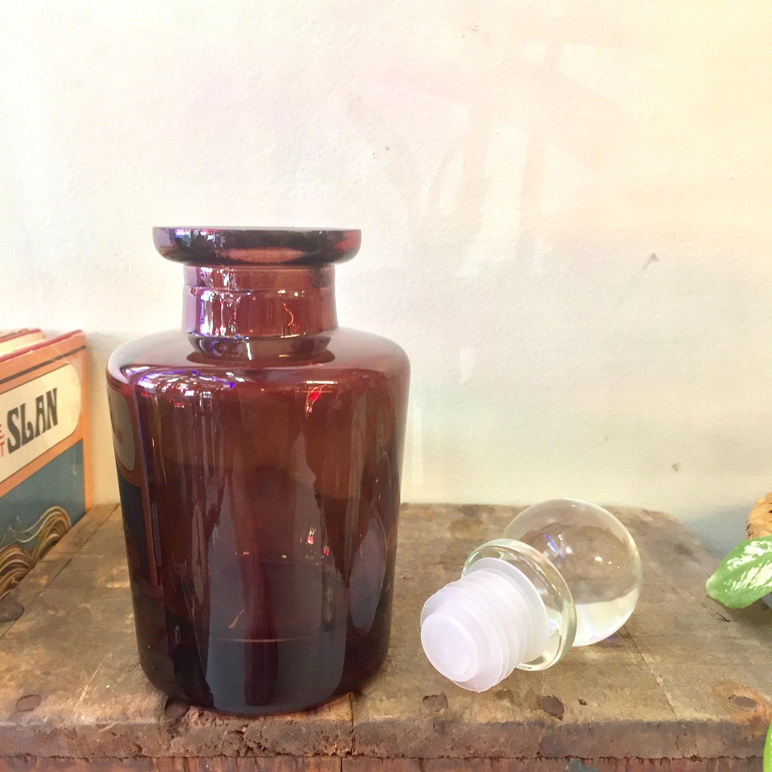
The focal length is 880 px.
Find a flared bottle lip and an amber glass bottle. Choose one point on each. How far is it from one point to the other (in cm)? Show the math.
Flared bottle lip: pixel (256, 246), depth: about 29.7 cm
Amber glass bottle: pixel (258, 475), depth: about 30.5 cm
Offset across the image: about 7.8 cm
Depth offset = 30.5 - 29.7 = 0.8 cm
Straight-line distance = sqrt(offset across the image^2 + depth offset^2) = sqrt(7.8^2 + 0.8^2) = 7.8 cm
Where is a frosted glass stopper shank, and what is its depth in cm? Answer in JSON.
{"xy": [484, 625], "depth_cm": 30.9}
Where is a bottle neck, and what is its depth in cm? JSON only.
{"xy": [258, 300], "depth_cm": 31.1}
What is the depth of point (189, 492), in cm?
30.7
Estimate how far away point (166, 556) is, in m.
0.32
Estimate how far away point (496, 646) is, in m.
0.31
